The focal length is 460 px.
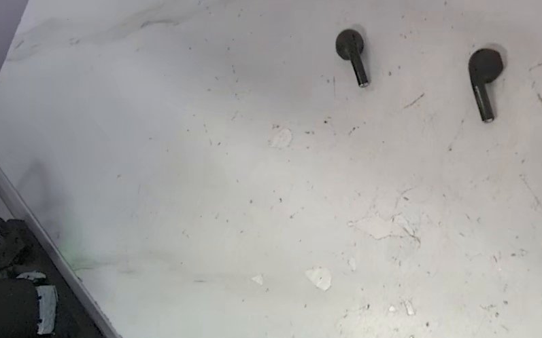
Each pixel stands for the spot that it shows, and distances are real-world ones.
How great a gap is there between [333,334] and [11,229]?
1.079 ft

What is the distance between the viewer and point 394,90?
0.240 meters

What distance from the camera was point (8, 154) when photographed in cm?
54.4

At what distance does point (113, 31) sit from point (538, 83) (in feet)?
1.214

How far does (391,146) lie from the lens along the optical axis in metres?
0.236

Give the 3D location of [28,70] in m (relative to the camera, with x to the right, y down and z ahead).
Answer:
(-0.225, -0.092, 0.550)

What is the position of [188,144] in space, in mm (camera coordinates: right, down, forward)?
(-52, -16, 356)

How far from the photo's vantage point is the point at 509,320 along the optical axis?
0.589 feet

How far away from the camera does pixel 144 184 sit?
1.254ft

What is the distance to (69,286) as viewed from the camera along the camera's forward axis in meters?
0.429

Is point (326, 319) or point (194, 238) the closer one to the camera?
point (326, 319)

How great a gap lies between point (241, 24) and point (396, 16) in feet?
0.409

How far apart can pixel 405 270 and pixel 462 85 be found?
0.301 ft

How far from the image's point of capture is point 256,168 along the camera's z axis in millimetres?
304

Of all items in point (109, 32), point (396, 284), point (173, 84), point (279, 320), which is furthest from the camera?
point (109, 32)

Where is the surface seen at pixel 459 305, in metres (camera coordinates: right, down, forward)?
(0.086, 0.060, 0.197)

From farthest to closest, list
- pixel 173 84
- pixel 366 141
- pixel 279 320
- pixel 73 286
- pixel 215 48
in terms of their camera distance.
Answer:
1. pixel 73 286
2. pixel 173 84
3. pixel 215 48
4. pixel 279 320
5. pixel 366 141

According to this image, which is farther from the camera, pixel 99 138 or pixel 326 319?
pixel 99 138

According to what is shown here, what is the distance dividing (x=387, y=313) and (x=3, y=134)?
46.7 cm

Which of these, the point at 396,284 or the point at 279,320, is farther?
the point at 279,320

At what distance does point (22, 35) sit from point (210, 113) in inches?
12.69

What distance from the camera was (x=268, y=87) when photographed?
0.308 m

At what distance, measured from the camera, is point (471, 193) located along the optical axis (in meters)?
0.200
